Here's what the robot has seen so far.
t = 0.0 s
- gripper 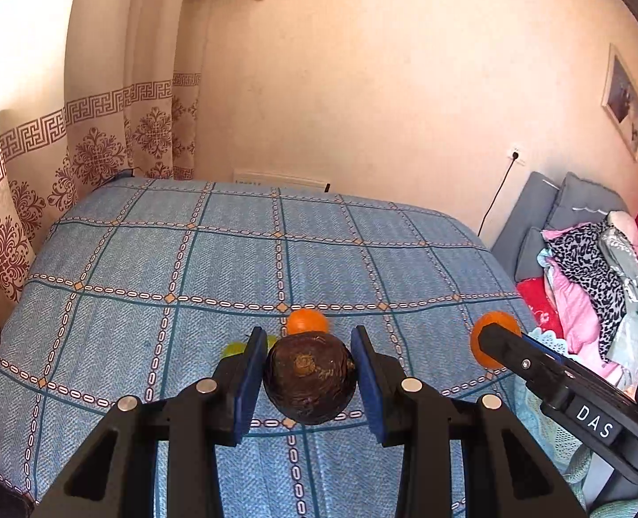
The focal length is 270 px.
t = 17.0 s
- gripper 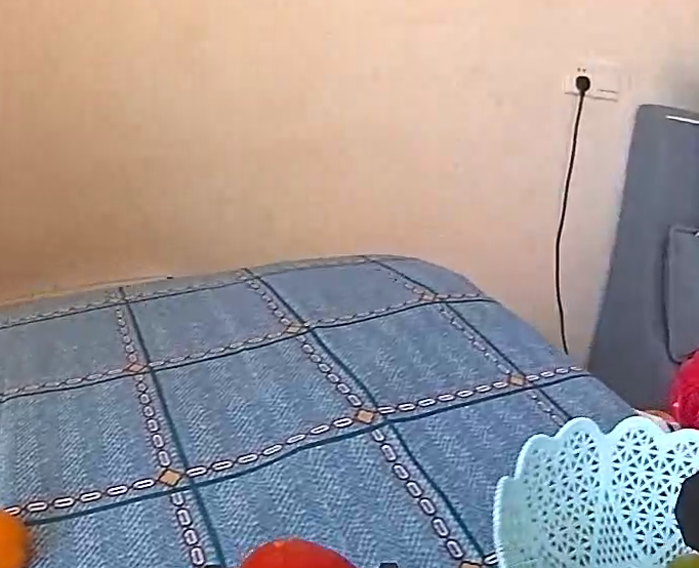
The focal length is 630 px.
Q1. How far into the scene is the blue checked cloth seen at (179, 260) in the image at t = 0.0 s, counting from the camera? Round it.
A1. 31 centimetres

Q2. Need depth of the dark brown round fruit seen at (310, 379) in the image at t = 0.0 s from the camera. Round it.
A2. 10 centimetres

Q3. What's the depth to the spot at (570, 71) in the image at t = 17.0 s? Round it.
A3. 136 centimetres

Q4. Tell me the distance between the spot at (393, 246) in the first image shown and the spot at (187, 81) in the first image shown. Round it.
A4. 91 centimetres

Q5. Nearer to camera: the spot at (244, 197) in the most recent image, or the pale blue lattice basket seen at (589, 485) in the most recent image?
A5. the pale blue lattice basket seen at (589, 485) in the most recent image

